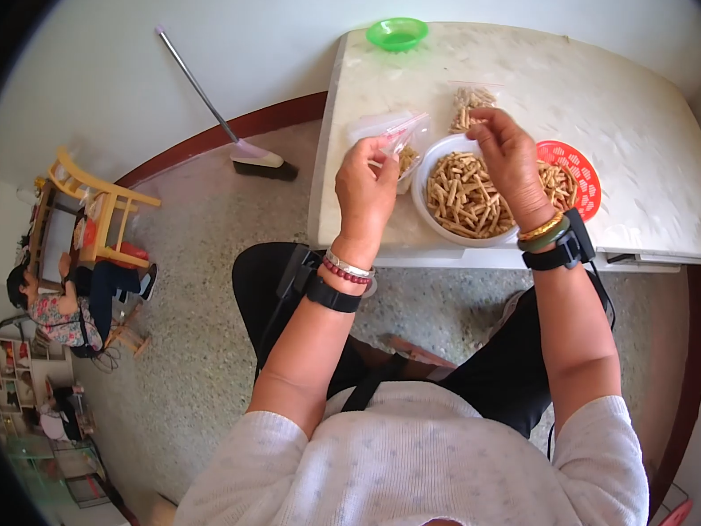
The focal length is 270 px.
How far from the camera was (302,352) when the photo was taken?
0.29m

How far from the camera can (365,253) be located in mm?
293

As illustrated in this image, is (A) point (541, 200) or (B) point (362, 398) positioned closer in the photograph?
(A) point (541, 200)

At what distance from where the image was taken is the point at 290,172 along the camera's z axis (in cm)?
107.1

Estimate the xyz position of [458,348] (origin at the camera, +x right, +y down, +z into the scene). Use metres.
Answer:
(0.345, 0.277, 0.806)

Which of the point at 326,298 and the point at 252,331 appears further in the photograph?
the point at 252,331

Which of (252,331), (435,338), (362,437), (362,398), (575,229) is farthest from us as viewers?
(435,338)

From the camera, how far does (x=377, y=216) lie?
0.939 feet

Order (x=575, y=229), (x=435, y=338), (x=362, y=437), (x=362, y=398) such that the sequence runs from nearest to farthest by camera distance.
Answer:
(x=362, y=437) → (x=575, y=229) → (x=362, y=398) → (x=435, y=338)

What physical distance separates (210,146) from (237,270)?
48.02 inches

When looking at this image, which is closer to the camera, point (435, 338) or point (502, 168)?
point (502, 168)

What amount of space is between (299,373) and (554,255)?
1.028ft

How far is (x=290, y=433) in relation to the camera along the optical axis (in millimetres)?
223

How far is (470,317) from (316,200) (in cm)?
61.3

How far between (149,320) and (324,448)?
165.9 cm

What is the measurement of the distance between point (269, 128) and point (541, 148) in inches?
46.63

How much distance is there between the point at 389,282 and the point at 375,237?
0.63 metres

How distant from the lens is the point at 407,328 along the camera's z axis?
86.9 centimetres

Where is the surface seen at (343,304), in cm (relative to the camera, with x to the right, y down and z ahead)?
(-0.8, 4.6, 30.3)

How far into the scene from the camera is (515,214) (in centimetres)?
25.3

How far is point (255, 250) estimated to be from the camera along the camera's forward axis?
19.19 inches

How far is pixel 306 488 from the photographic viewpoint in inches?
5.98

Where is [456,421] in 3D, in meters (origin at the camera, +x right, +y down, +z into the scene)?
(0.111, 0.171, 0.243)
